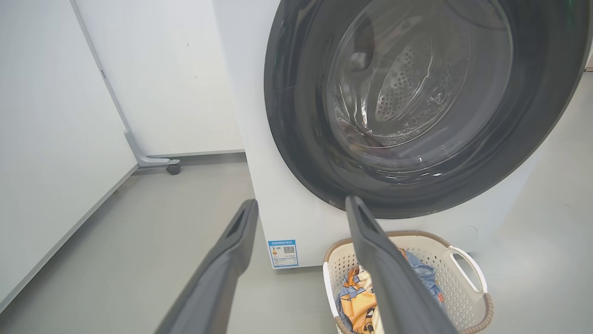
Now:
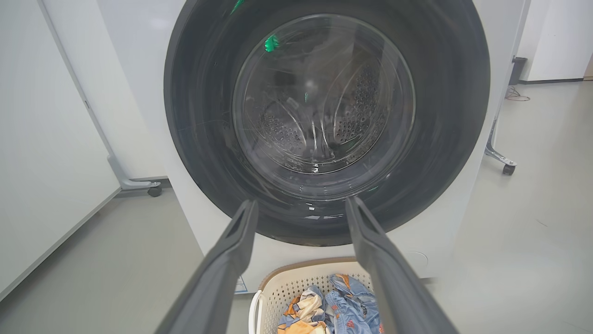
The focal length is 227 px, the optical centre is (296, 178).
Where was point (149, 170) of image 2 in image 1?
[169, 146]
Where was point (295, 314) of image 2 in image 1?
[357, 285]
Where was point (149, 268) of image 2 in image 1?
[185, 245]
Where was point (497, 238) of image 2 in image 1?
[524, 218]
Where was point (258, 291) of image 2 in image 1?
[325, 263]
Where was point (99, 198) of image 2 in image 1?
[118, 174]
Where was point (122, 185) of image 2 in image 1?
[139, 162]
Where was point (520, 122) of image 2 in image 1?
hidden
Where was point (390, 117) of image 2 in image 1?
[473, 91]
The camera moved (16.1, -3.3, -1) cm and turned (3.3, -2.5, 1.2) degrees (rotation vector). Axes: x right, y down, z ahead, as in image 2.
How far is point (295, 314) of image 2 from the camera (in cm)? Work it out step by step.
Same point in image 1: (357, 285)
Lens distortion: small
Without the rotation = (357, 285) rotated by (-3.3, 2.5, -1.2) degrees = (372, 302)
Disparity in x = 372 − 295 = 77 px
Pixels from centre = 372 − 296 = 76 px
Depth = (focal length × move right − pixels from centre × move ahead) / disparity = (227 × 16.1 − 76 × (-1)) / 77 = (3654.7 − (-76)) / 77 = 3730.7 / 77 = 48.5 cm
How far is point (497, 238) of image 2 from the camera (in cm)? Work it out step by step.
Same point in image 1: (524, 218)
Lens distortion: too large to triangulate
Depth by eye ≈ 69.5 cm
